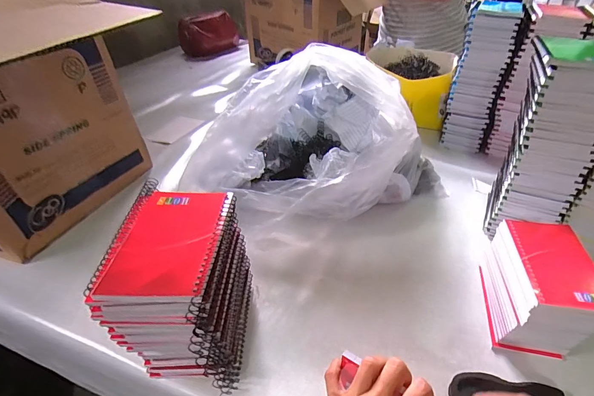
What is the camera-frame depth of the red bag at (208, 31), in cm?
122.2
